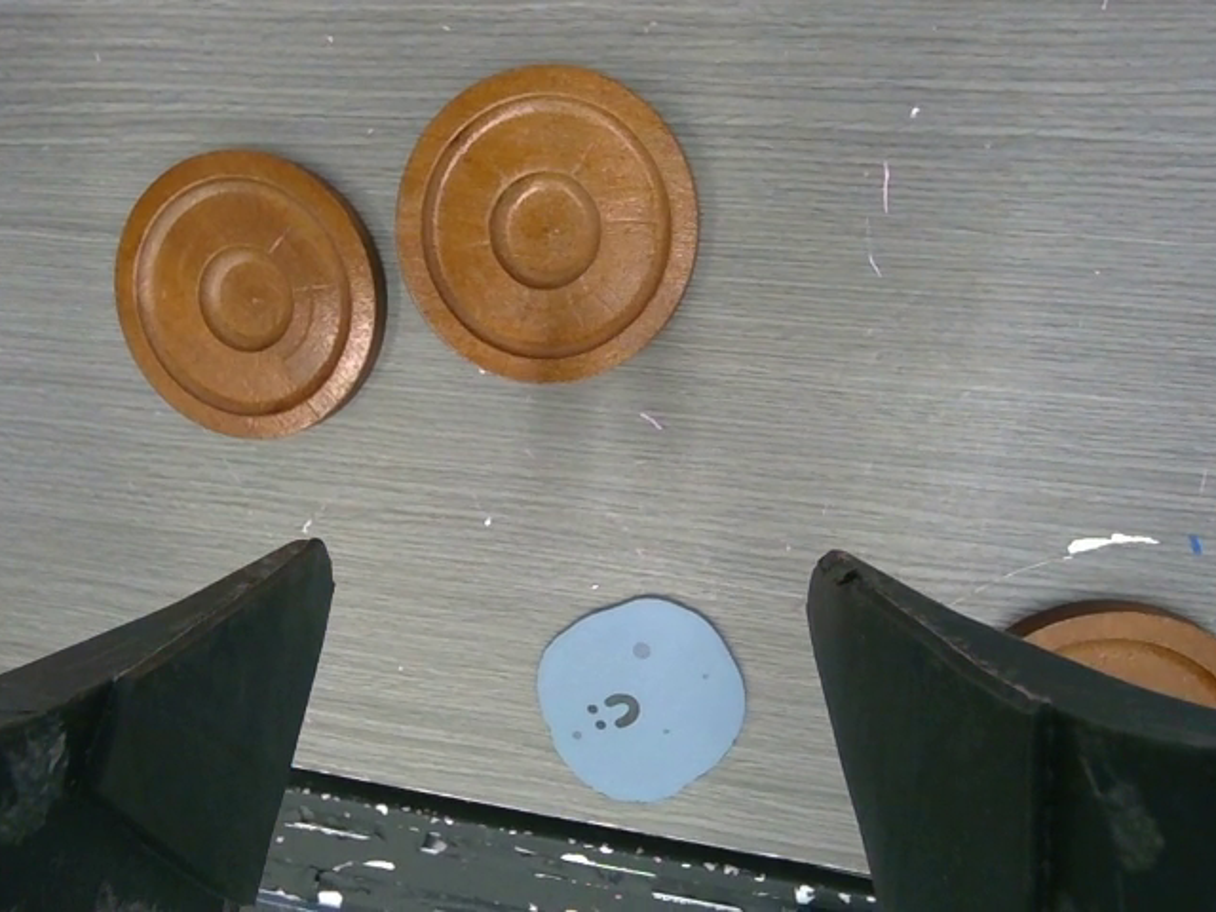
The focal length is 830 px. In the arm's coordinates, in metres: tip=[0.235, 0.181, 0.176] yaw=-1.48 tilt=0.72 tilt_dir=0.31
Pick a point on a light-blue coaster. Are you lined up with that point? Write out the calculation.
Light-blue coaster: at (639, 684)
Going straight down, the gripper lands at: (651, 439)
Gap right in the picture ~ -0.003 m
Gap up in the picture ~ -0.100 m
Picture right, in the arm's axes = (cos(yaw), sin(yaw)) = (cos(-1.48), sin(-1.48)) = (0.091, -0.996)
Picture up, in the arm's axes = (-sin(yaw), cos(yaw)) = (0.996, 0.091)
Move = gap right * picture right + gap up * picture up = -0.003 * (0.091, -0.996) + (-0.100) * (0.996, 0.091) = (-0.100, -0.006) m
Target = tip + move = (0.235, 0.181) + (-0.100, -0.006) = (0.135, 0.175) m
Distance to move = sqrt((-0.100)**2 + (-0.006)**2) = 0.100 m
Lined up (within 0.02 m)? 0.100 >= 0.02, so no
